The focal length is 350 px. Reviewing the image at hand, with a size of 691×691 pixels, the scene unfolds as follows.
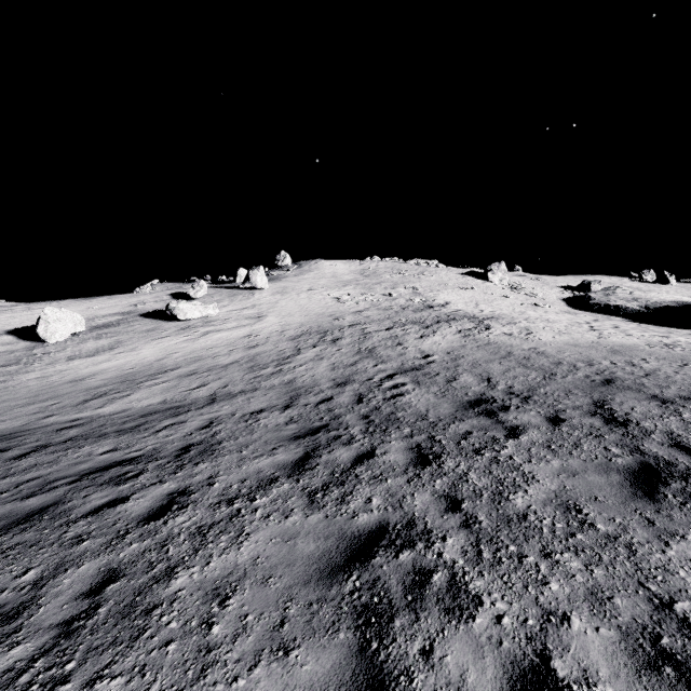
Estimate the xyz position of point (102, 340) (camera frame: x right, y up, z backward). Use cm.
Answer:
(-1532, 31, -2173)

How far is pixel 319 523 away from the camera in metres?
4.42

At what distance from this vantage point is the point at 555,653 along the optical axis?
8.39 feet

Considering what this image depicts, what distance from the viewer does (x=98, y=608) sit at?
3354mm

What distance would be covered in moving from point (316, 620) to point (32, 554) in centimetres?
384

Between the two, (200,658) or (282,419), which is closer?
(200,658)

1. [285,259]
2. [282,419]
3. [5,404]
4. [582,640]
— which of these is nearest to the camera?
[582,640]

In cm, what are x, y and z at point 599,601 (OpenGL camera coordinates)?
(217, -219, -296)

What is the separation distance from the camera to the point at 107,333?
2331 cm

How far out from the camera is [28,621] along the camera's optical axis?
129 inches

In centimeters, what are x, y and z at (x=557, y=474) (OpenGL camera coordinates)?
(312, -190, -508)

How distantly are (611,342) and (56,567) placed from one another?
19467 mm

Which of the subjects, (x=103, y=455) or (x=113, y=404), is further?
(x=113, y=404)

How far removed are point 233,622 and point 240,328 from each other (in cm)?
2168

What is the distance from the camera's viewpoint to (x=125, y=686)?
2596 millimetres

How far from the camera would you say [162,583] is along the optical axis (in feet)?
11.8

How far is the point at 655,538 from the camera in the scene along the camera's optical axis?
365cm

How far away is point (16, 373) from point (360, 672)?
2182cm

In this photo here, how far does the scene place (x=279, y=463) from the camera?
633 cm

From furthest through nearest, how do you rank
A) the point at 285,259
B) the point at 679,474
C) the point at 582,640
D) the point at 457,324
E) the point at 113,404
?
the point at 285,259
the point at 457,324
the point at 113,404
the point at 679,474
the point at 582,640

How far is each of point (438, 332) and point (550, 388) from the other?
9653 millimetres

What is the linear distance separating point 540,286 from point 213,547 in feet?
188

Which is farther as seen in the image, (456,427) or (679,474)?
(456,427)
